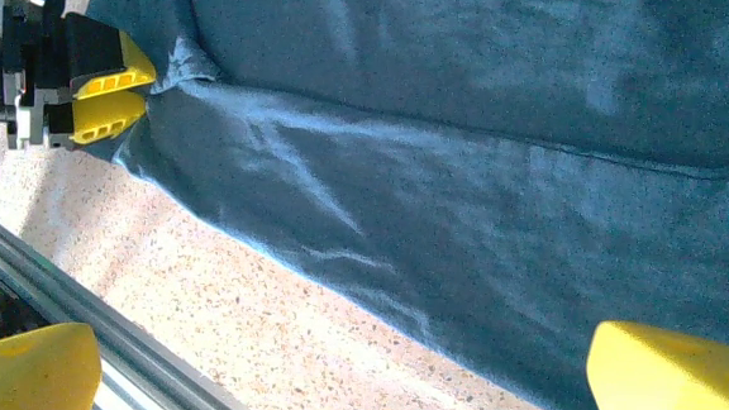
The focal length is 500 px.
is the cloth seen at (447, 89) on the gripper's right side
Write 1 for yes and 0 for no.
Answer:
1
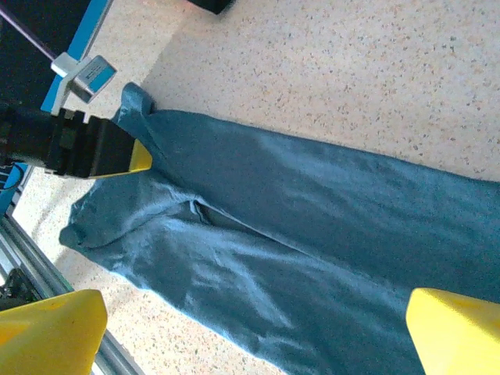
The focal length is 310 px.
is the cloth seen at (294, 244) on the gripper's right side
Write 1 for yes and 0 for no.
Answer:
1
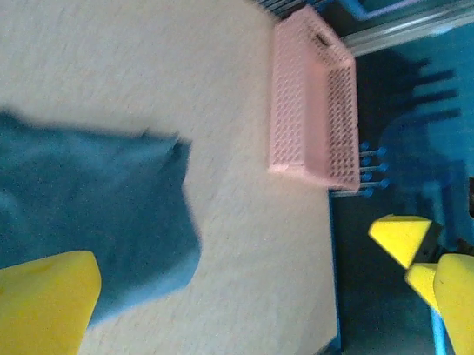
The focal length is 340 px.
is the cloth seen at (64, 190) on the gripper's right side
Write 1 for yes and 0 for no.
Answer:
0
